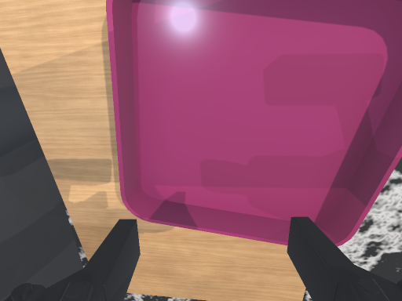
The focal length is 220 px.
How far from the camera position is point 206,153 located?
21.8cm

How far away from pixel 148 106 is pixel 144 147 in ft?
0.145

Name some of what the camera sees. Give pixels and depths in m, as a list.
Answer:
- tray (256, 111): 0.194 m

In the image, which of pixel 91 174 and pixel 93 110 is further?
pixel 91 174

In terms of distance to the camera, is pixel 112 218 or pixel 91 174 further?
pixel 112 218

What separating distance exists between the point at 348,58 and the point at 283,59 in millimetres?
48

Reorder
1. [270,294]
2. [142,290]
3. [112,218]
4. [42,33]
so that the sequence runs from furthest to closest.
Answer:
[142,290], [270,294], [112,218], [42,33]

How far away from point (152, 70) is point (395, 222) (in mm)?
297

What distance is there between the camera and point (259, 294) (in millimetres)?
313

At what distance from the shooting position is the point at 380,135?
0.183m

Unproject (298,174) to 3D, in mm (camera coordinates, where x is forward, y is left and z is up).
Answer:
(217, -98, -24)

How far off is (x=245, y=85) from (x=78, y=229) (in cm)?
28.6

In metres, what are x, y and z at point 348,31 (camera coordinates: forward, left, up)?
(0.160, -0.109, 0.089)

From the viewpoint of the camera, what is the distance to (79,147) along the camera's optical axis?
238 mm

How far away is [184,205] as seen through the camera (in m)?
0.248

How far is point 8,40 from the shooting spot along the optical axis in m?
0.195

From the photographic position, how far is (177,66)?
185 millimetres

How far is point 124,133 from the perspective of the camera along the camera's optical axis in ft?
0.629
